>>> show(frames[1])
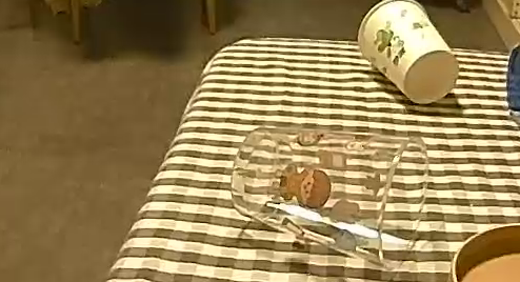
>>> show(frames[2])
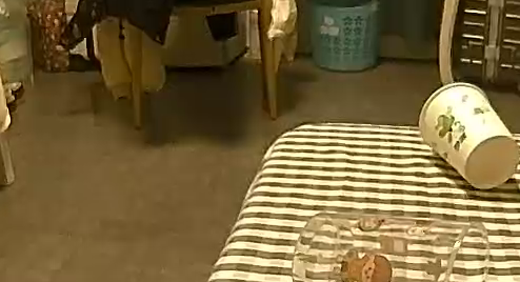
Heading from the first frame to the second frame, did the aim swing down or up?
up
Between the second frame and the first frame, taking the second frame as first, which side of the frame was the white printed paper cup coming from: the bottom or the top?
the bottom
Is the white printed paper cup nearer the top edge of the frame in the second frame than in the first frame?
no
